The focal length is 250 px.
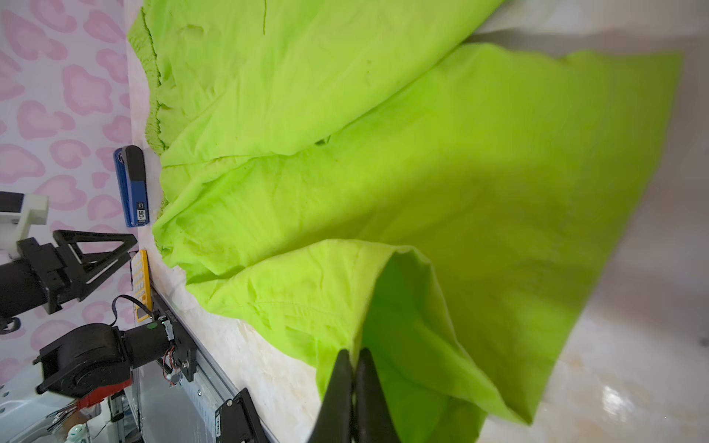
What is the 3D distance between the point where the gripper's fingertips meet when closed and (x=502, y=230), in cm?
9.1

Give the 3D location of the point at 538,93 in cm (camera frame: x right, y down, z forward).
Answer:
(7.9, -5.1, 10.5)

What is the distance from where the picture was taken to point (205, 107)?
27.1 cm

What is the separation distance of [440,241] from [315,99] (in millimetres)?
107

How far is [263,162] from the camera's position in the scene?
0.22m

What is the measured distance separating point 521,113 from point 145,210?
2.073ft

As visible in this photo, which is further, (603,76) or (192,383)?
(192,383)

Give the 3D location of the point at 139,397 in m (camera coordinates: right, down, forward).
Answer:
(-0.632, 0.488, 0.735)

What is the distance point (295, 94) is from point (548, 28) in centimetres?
13.2

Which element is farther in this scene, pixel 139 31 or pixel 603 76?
pixel 139 31

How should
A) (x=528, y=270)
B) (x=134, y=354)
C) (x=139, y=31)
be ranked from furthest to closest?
(x=134, y=354)
(x=139, y=31)
(x=528, y=270)

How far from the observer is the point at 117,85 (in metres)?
0.56

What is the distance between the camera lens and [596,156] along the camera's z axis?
0.10 metres

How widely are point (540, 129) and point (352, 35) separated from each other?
102 mm

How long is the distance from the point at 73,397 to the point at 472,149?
1.784 feet

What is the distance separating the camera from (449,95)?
0.405ft

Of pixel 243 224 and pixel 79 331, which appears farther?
pixel 79 331

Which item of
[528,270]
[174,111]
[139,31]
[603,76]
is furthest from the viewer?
[139,31]

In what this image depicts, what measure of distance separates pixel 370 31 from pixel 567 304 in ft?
0.51

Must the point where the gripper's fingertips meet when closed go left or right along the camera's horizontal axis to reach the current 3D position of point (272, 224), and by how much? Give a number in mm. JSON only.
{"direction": "left", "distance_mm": 69}

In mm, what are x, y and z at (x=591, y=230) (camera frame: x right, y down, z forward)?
(99, 3, 102)

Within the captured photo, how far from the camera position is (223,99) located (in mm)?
209

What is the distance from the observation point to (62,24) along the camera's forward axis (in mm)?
482

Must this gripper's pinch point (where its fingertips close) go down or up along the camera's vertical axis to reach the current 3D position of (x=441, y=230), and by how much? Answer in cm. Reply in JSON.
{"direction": "up", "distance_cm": 4.6}

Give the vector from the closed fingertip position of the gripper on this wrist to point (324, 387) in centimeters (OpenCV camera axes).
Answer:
(-2.1, 6.9, 9.8)

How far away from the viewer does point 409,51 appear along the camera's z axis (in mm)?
117

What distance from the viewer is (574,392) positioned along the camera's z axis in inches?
4.44
